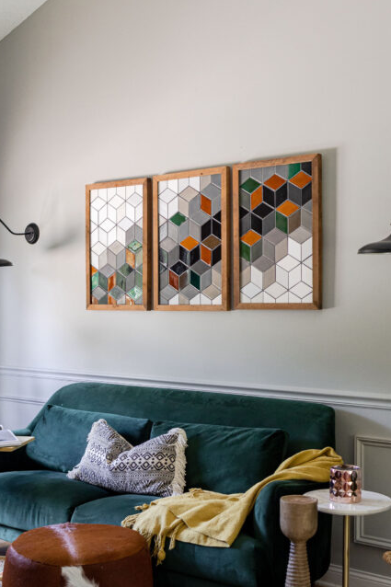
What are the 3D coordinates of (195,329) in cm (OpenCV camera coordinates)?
(0, 19, 417)

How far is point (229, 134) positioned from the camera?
13.2 feet

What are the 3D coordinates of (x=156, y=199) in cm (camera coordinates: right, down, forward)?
(-21, -50, 432)

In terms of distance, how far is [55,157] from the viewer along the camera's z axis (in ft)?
16.1

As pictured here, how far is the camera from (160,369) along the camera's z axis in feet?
14.2

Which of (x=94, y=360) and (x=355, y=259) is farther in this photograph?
(x=94, y=360)

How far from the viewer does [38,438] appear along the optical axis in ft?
14.2

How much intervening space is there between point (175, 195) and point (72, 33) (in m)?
1.33

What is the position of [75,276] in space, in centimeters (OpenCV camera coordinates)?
(-71, -10, 478)

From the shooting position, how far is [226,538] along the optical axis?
2.96 meters

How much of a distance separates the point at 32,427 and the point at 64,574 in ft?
5.92

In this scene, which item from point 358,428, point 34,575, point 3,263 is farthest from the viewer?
point 3,263

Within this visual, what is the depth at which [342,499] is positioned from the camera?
301cm

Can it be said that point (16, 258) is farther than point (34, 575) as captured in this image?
Yes

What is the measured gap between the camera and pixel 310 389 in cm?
372

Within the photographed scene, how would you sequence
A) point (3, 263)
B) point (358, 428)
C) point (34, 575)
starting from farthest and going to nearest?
point (3, 263), point (358, 428), point (34, 575)

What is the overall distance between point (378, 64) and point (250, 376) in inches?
60.6

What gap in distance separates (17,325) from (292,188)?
7.25ft

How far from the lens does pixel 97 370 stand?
4.66m

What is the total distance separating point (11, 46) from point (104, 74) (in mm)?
924

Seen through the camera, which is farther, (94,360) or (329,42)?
(94,360)

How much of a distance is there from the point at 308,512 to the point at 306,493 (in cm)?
33

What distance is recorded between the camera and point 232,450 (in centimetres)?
349
